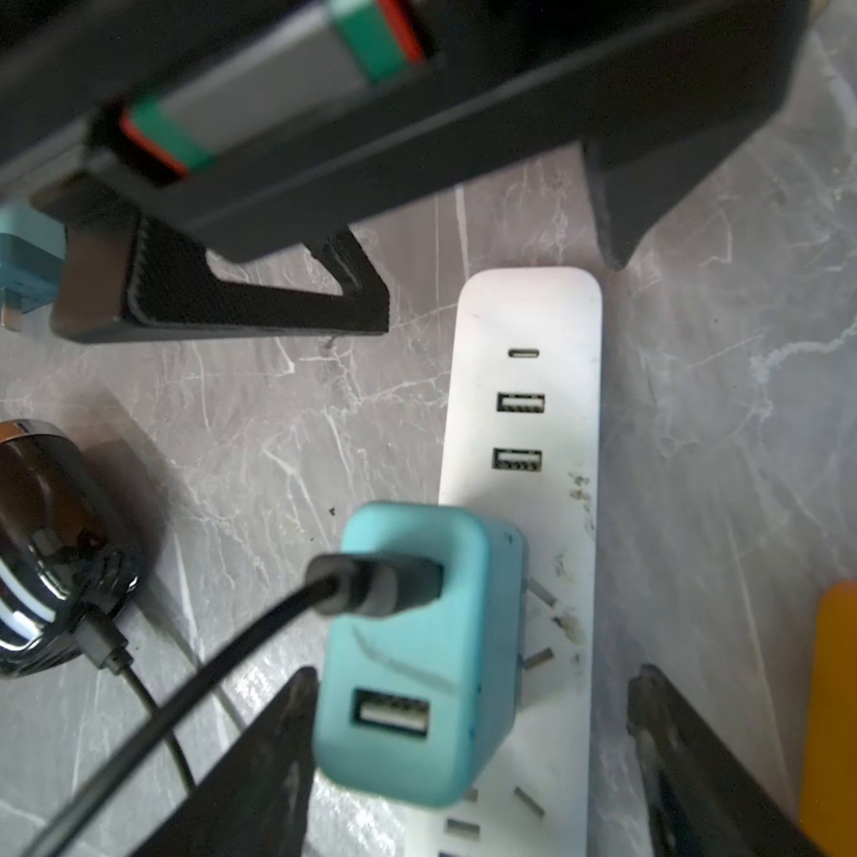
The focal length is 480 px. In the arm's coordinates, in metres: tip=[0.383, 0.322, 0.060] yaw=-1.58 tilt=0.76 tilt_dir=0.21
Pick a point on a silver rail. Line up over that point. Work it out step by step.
Silver rail: at (266, 81)
Going straight down, the gripper lands at: (480, 693)
Gap right in the picture ~ -0.005 m
Gap up in the picture ~ 0.060 m
Picture right, in the arm's axes = (cos(yaw), sin(yaw)) = (cos(-1.58), sin(-1.58)) = (-0.009, -1.000)
Picture up, in the arm's axes = (-sin(yaw), cos(yaw)) = (1.000, -0.009)
Move = gap right * picture right + gap up * picture up = -0.005 * (-0.009, -1.000) + 0.060 * (1.000, -0.009) = (0.060, 0.004) m
Goal = tip + move = (0.383, 0.322) + (0.060, 0.004) = (0.443, 0.326) m
Length of the move = sqrt(0.060**2 + 0.004**2) = 0.060 m
Lined up already (within 0.02 m)? 0.060 >= 0.02, so no
